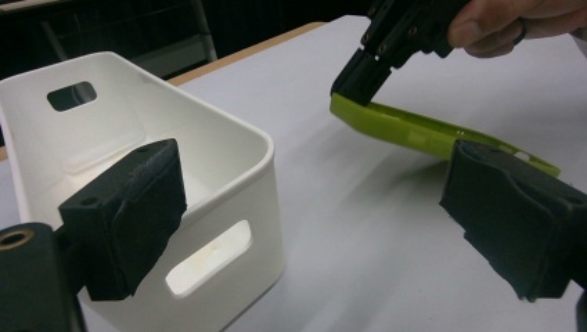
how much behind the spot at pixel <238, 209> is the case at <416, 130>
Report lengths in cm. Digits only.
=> 5.1
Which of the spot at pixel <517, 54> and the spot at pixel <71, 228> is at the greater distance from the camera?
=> spot at pixel <517, 54>
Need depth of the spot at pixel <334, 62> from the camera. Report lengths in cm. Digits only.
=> 46.6
